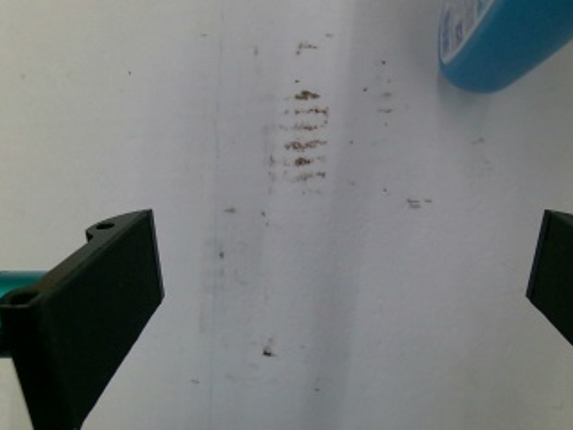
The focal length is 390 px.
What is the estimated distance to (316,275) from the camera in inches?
10.51

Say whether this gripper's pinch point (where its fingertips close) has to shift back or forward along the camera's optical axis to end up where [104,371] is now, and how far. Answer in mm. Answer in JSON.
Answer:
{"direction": "back", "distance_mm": 37}

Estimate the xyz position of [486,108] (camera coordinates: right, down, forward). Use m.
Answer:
(0.132, -0.070, 0.247)

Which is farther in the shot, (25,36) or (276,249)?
(25,36)

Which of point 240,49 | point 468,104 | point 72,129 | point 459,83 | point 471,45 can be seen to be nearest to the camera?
point 471,45

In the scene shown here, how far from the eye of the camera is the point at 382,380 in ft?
0.859

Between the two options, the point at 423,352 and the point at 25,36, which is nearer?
the point at 423,352

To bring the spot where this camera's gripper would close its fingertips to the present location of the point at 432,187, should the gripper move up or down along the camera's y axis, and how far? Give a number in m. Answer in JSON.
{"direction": "up", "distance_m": 0.026}

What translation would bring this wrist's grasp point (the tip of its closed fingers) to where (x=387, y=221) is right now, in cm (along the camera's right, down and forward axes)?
(5.2, -0.3, 14.6)

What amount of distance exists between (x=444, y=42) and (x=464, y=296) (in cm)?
15.9

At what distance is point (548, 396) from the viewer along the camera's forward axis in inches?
9.66

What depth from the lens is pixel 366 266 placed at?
10.30 inches

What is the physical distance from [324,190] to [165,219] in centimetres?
11.5

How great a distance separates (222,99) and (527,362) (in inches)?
10.73

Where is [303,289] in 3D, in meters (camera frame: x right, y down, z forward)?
(0.012, 0.051, 0.268)

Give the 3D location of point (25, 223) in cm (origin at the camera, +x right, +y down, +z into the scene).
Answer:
(-19.3, 0.6, 29.9)

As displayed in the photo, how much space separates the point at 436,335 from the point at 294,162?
5.97 inches

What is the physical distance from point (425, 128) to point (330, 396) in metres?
0.195

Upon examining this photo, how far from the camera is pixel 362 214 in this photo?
261mm

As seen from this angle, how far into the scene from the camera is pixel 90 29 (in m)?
0.288

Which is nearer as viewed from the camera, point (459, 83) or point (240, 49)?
point (459, 83)

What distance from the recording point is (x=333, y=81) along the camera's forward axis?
0.860 feet

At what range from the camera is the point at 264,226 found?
272 millimetres

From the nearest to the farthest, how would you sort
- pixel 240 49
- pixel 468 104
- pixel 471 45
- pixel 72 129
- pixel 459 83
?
pixel 471 45 → pixel 459 83 → pixel 468 104 → pixel 240 49 → pixel 72 129

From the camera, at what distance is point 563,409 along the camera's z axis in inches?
9.62

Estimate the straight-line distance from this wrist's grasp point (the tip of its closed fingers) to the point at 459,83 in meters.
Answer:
0.131

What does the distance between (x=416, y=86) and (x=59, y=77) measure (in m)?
0.255
